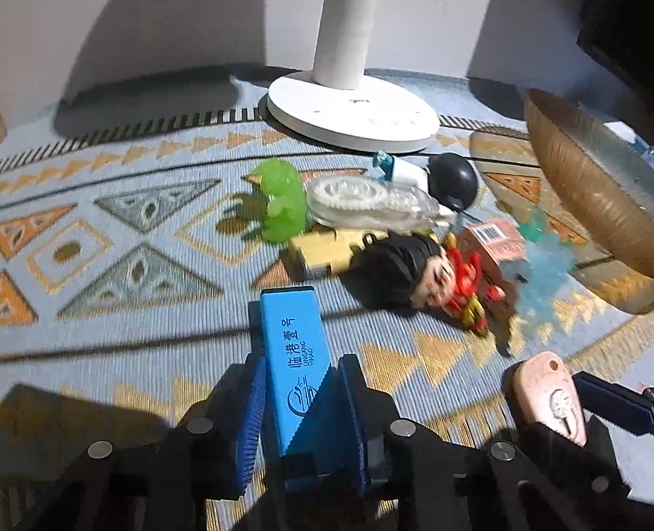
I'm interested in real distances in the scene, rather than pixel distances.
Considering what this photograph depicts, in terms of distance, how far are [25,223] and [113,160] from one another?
81 millimetres

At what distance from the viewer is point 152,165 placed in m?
0.200

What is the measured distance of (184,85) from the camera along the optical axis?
0.940 feet

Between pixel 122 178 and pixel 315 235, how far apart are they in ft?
0.463

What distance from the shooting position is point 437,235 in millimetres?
193

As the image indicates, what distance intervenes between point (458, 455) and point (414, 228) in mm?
119

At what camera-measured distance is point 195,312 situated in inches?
5.41

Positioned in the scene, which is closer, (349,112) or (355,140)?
(355,140)

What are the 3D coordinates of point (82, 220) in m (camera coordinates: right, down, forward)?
(-0.146, -0.029, 0.161)

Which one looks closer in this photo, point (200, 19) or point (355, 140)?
point (355, 140)

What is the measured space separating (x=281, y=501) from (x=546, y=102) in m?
0.428

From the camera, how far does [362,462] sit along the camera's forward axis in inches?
2.70

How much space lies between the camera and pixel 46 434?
8.6 cm

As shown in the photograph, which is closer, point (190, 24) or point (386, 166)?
point (386, 166)

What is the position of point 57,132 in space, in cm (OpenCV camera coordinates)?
(-25.5, -13.4, 22.4)

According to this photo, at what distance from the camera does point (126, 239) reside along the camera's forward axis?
6.18 inches

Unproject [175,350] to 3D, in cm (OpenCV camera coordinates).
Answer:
(-6.2, 3.5, 12.4)

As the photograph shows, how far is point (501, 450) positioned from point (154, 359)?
127 millimetres

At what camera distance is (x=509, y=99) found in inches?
15.75

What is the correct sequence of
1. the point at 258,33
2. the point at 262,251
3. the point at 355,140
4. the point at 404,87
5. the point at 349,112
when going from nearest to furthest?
the point at 262,251
the point at 355,140
the point at 349,112
the point at 258,33
the point at 404,87

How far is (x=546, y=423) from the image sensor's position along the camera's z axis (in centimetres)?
11.3

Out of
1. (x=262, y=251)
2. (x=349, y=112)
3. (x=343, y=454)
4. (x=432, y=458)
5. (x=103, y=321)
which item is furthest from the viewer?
(x=349, y=112)

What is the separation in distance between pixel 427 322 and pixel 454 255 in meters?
0.034
